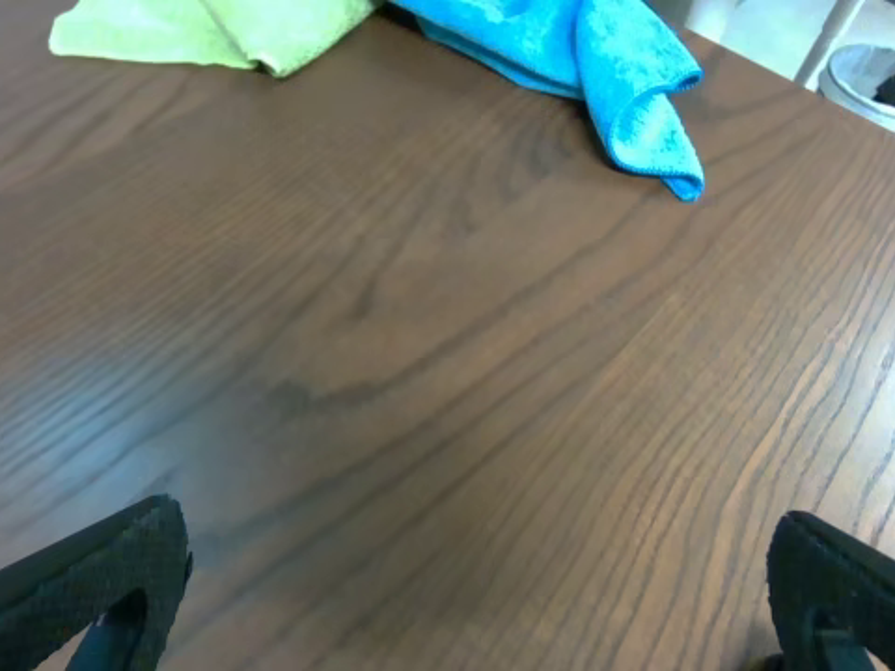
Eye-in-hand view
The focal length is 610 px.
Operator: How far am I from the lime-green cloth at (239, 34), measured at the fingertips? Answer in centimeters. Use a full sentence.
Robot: Measured from the fingertips, the lime-green cloth at (239, 34) is 36.5 centimeters away.
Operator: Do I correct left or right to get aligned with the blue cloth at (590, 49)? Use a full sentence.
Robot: Relative to the gripper, the blue cloth at (590, 49) is on the right.
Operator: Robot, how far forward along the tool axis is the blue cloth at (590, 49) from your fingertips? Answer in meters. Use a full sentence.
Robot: Along the gripper's pointing direction, the blue cloth at (590, 49) lies ahead of the fingertips by 0.311 meters.
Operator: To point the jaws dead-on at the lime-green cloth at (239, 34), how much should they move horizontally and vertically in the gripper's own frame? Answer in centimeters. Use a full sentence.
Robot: The alignment correction needed for the lime-green cloth at (239, 34) in the gripper's own frame is 14.3 centimeters to the left and 8.4 centimeters up.
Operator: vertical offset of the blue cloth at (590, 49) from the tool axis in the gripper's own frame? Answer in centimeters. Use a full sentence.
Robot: For the arm to point straight at the blue cloth at (590, 49), its up/down shift in the gripper's own frame is 7.6 centimeters up.
